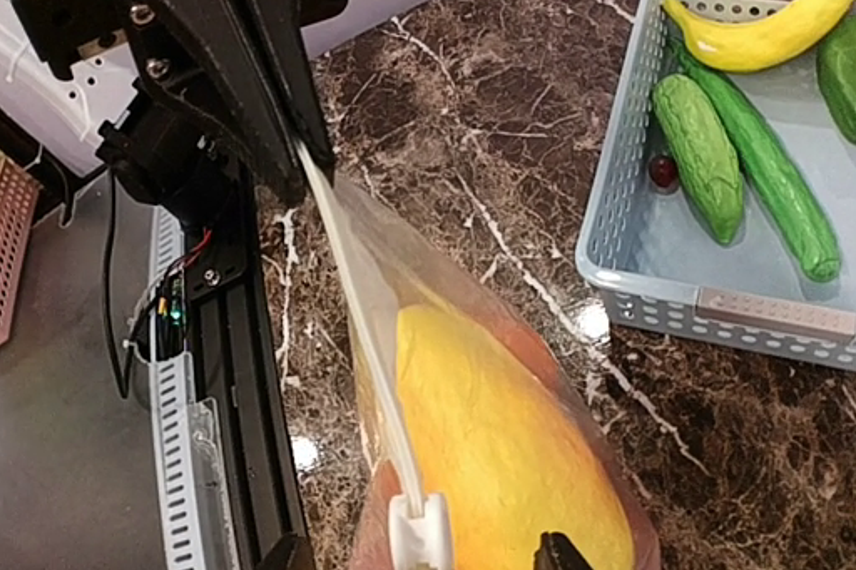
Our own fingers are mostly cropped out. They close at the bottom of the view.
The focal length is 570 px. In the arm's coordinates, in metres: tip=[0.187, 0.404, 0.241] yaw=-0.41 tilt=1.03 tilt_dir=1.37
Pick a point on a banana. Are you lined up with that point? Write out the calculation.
Banana: at (759, 44)
Spot straight below the gripper: (424, 561)
Gap right in the image ≈ 0.191 m
Gap up in the image ≈ 0.301 m
Image right, in the arm's axes = (cos(yaw), sin(yaw)) = (cos(-0.41), sin(-0.41)) = (0.917, -0.399)
Image up, in the arm's axes = (-sin(yaw), cos(yaw)) = (0.399, 0.917)
Move = gap right · image right + gap up · image up = 0.191 · (0.917, -0.399) + 0.301 · (0.399, 0.917) = (0.295, 0.200) m
Target = tip + move = (0.187, 0.404) + (0.295, 0.200) = (0.482, 0.604) m
Length of the move = √(0.295² + 0.200²) = 0.356 m
Lined up (within 0.02 m)? 0.356 ≥ 0.02, so no
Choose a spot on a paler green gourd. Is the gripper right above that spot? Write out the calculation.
Paler green gourd: at (708, 161)
Spot straight below the gripper: (424, 561)
Gap right in the image ≈ 0.123 m
Gap up in the image ≈ 0.221 m
Image right, in the arm's axes = (cos(yaw), sin(yaw)) = (cos(-0.41), sin(-0.41)) = (0.917, -0.399)
Image up, in the arm's axes = (-sin(yaw), cos(yaw)) = (0.399, 0.917)
Move = gap right · image right + gap up · image up = 0.123 · (0.917, -0.399) + 0.221 · (0.399, 0.917) = (0.201, 0.154) m
Target = tip + move = (0.187, 0.404) + (0.201, 0.154) = (0.388, 0.558) m
Length of the move = √(0.201² + 0.154²) = 0.253 m
Lined up (within 0.02 m)? 0.253 ≥ 0.02, so no
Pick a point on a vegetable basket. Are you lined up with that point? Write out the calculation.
Vegetable basket: at (677, 285)
Spot straight below the gripper: (424, 561)
Gap right in the image ≈ 0.074 m
Gap up in the image ≈ 0.120 m
Image right, in the arm's axes = (cos(yaw), sin(yaw)) = (cos(-0.41), sin(-0.41)) = (0.917, -0.399)
Image up, in the arm's axes = (-sin(yaw), cos(yaw)) = (0.399, 0.917)
Move = gap right · image right + gap up · image up = 0.074 · (0.917, -0.399) + 0.120 · (0.399, 0.917) = (0.116, 0.081) m
Target = tip + move = (0.187, 0.404) + (0.116, 0.081) = (0.303, 0.485) m
Length of the move = √(0.116² + 0.081²) = 0.141 m
Lined up (within 0.02 m)? 0.141 ≥ 0.02, so no
